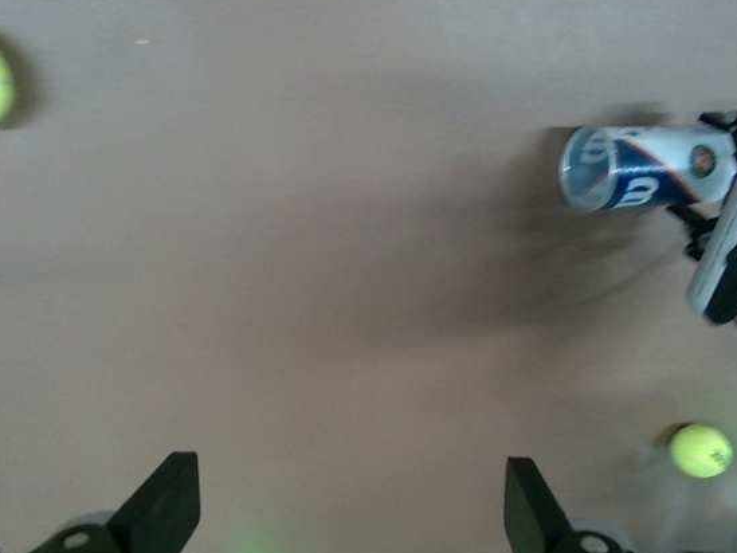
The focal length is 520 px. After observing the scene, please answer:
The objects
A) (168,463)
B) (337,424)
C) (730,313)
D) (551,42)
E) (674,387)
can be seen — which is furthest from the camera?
(674,387)

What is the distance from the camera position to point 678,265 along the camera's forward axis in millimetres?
583

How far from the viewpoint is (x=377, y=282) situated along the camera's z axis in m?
0.51

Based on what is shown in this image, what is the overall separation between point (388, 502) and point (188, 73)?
0.51 metres

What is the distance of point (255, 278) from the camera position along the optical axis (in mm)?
479

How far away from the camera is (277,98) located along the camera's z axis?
0.42 m

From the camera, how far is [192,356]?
496 millimetres

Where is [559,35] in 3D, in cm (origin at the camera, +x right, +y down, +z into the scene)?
(16.8, -21.2, 45.4)

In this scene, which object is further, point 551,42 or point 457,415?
point 457,415

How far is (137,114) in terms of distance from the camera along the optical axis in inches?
16.03

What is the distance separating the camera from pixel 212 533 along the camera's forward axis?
0.58 metres

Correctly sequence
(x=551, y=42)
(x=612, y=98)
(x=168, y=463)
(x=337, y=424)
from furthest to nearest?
(x=337, y=424) → (x=612, y=98) → (x=551, y=42) → (x=168, y=463)

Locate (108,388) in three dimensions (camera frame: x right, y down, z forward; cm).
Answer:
(-24.4, 10.5, 49.0)

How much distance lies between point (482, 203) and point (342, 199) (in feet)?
0.45

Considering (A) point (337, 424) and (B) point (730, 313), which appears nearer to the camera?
(B) point (730, 313)

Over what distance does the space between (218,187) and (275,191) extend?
1.87 inches

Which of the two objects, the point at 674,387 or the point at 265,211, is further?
the point at 674,387

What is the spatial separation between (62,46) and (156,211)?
13.2 cm

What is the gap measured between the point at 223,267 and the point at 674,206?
0.42 metres

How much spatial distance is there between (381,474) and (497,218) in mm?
325

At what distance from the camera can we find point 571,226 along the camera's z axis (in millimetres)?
531

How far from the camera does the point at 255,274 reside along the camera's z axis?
1.566 feet

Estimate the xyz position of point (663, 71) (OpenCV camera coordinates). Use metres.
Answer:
(0.282, -0.196, 0.489)
